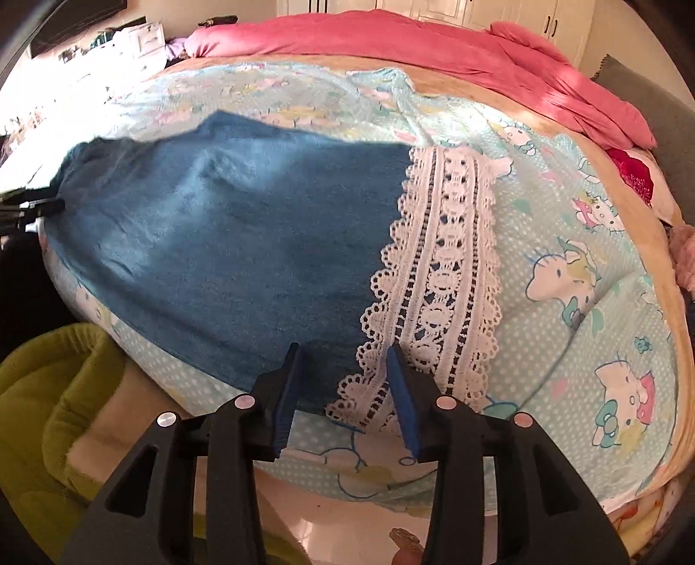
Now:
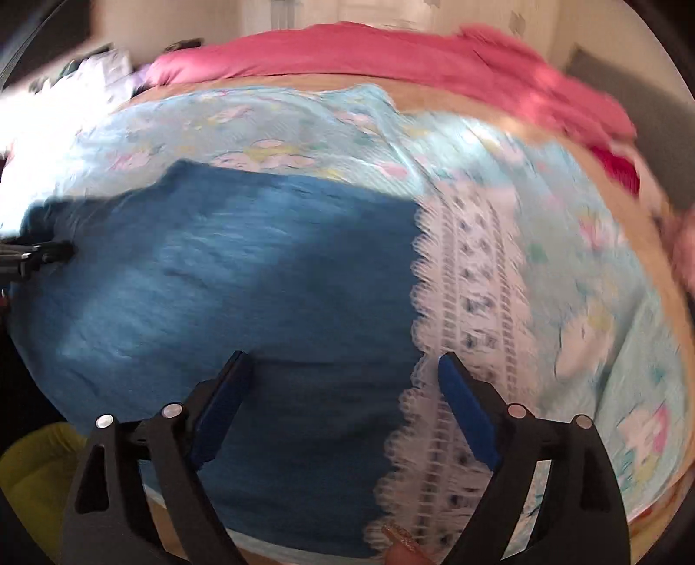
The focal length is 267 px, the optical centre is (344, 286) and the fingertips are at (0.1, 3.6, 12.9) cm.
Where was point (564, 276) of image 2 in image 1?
[546, 230]
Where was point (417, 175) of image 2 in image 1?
[423, 141]
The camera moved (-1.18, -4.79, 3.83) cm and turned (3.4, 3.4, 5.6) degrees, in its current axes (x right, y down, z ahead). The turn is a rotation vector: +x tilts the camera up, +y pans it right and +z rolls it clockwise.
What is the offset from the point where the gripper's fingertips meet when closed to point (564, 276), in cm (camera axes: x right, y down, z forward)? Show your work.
Match in image 1: (546, 230)
Lens distortion: too large to triangulate
Depth ≈ 16.0 cm
Right of the camera ≈ 17.6 cm
Down from the camera ≈ -0.8 cm
Offset = (right, down, depth) − fingertips = (17.6, -0.8, 16.0) − (0.1, 3.6, 12.9) = (17.5, -4.4, 3.1) cm
Between the fingers? no
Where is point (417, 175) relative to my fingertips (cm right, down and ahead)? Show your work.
Match in image 1: (423, 141)
Lens distortion: too large to triangulate
Depth ≈ 22.9 cm
Right of the camera ≈ 6.9 cm
Down from the camera ≈ -10.4 cm
Offset = (right, down, depth) − fingertips = (6.9, -10.4, 22.9) − (0.1, 3.6, 12.9) = (6.8, -14.0, 10.0) cm
Between the fingers? no
